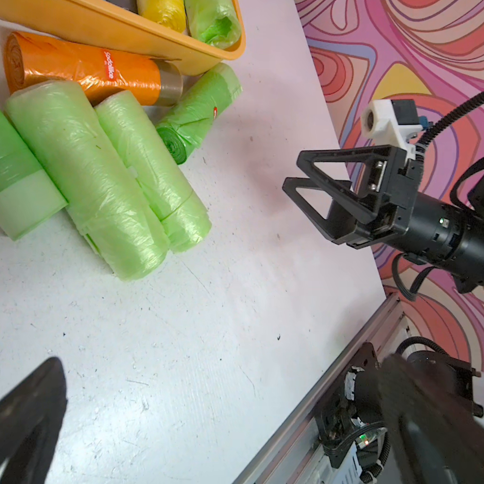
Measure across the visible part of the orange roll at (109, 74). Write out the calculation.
Physical span: about 14.8 cm
Opposite edges: (4, 60), (182, 85)
Span in pixels = sqrt((182 - 4)^2 + (85 - 60)^2) = 180 px
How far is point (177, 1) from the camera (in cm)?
28.1
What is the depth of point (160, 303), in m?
0.287
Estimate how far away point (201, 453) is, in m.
0.276
